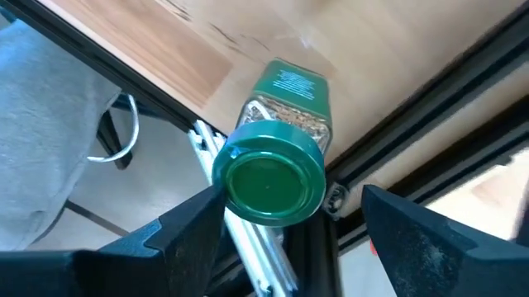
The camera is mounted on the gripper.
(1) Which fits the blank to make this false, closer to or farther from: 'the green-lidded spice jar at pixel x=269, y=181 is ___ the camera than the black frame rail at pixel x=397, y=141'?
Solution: Farther from.
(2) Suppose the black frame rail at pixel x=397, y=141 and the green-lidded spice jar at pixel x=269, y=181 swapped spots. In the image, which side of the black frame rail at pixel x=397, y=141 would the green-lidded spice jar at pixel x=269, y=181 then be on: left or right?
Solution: Right.
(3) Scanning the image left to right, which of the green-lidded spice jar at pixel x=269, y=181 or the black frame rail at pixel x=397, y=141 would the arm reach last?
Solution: The black frame rail.
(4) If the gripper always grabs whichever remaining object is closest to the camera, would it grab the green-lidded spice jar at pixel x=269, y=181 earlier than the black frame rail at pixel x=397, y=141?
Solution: Yes.
